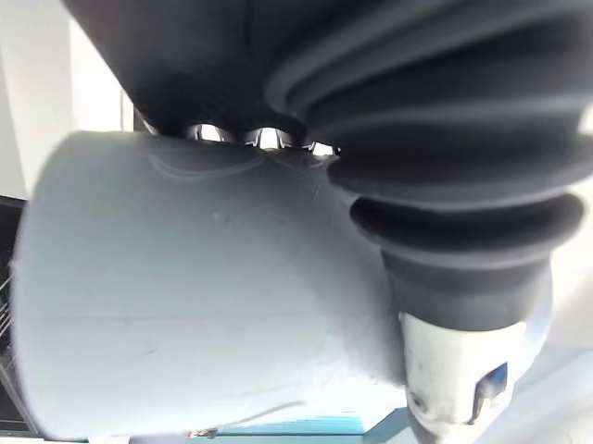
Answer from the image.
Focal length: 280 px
Input: Work out how far the spot at pixel <145, 358> is from the camera's viewpoint. Use m. Digits only.
Output: 0.069
Input: i need the depth for the spot at pixel <44, 205>
Use m. Digits only.
Output: 0.070
Input: For this image, determine the depth of the spot at pixel <80, 310>. Use m. Digits only.
Output: 0.067
Input: how about the spot at pixel <111, 401>, is it farther than 0.05 meters from the camera
Output: Yes.
Input: does the spot at pixel <320, 256> sit further than 0.056 meters away from the lens
Output: Yes.
Input: I want to know how far the spot at pixel <244, 220> is from the camera. Use m. Digits only.
Output: 0.077
Input: depth of the spot at pixel <422, 291>
Use m. Digits only.
Output: 0.063
